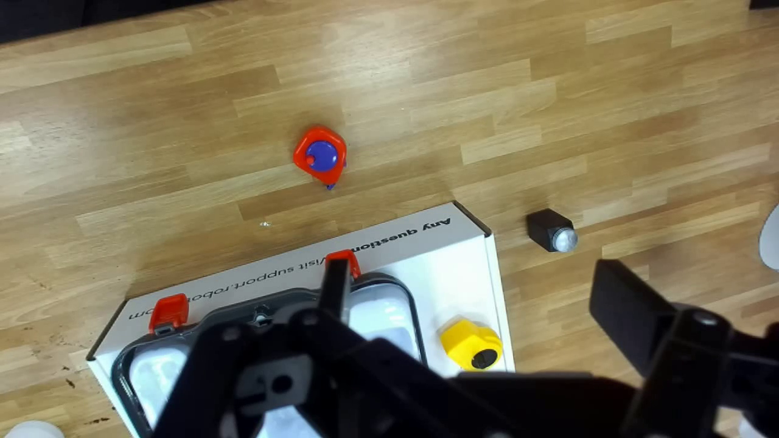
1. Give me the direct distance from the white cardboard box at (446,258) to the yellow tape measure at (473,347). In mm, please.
108 millimeters
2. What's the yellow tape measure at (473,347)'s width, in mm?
65 millimeters
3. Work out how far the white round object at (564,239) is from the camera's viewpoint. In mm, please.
543 millimeters
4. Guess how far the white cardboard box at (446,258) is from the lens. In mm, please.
465 millimeters
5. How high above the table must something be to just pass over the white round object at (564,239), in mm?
72 millimeters
